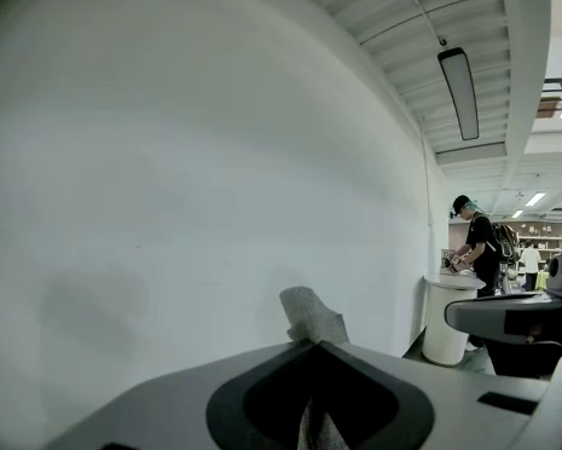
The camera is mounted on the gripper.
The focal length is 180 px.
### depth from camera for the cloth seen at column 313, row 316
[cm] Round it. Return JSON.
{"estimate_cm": 10}

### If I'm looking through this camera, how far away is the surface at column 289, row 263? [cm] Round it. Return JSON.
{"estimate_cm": 57}

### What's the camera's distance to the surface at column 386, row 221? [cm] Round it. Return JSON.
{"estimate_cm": 98}

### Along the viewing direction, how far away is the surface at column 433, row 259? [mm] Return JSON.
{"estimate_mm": 1776}

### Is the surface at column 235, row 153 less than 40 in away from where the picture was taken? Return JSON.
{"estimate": true}

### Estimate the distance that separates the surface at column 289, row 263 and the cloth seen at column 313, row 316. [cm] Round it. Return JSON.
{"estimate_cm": 47}

